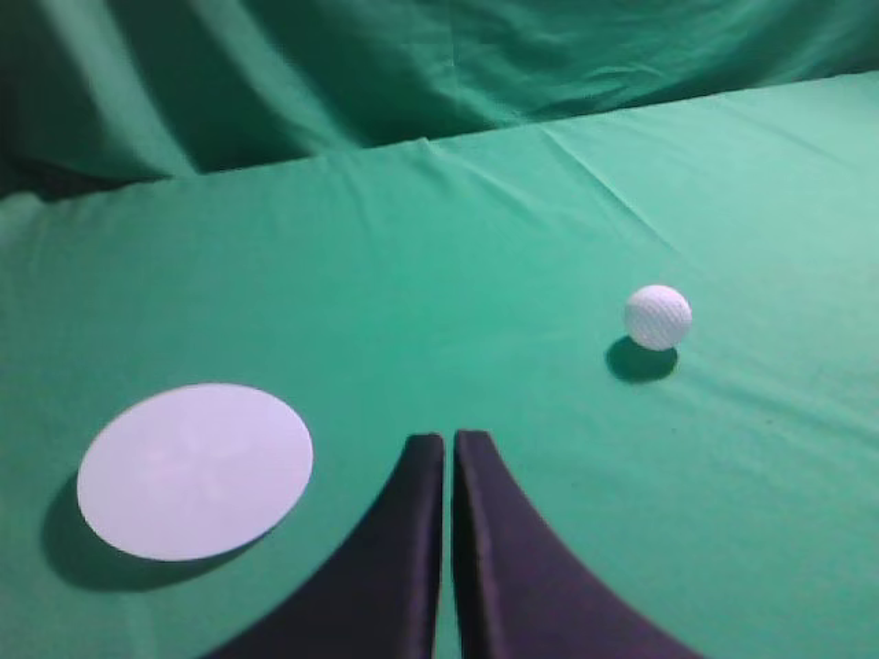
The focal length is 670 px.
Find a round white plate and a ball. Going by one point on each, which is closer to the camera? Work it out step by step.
Round white plate: at (202, 466), depth ≈ 36.1 cm
Ball: at (657, 309), depth ≈ 40.6 cm
Compare the depths: 36.1 < 40.6
Closer to the camera: round white plate
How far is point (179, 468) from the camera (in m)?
0.360
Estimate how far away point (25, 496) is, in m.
0.357
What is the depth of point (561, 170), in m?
0.649
